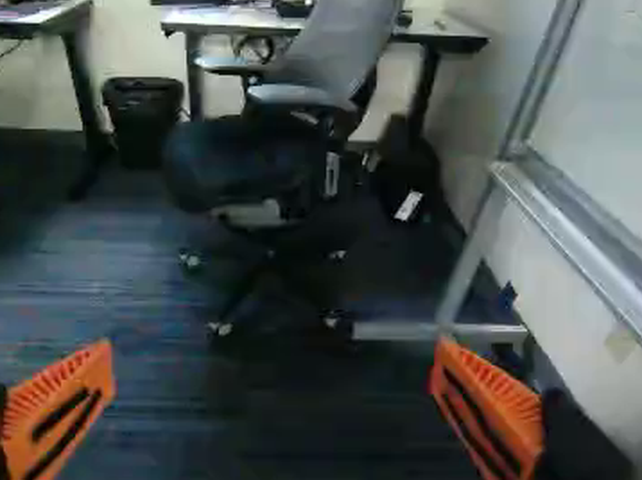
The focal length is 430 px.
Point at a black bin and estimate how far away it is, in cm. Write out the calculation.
Location: (142, 106)
Endpoints: (142, 77), (142, 167)
Span in pixels = 167 − 77 = 90 px
True span ≈ 43.0 cm
Depth = focal length × true span ÷ span in pixels = 430 × 43.0 ÷ 90 = 205.4 cm
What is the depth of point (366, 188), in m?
2.161
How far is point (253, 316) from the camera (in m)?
1.429
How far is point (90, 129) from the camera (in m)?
2.152
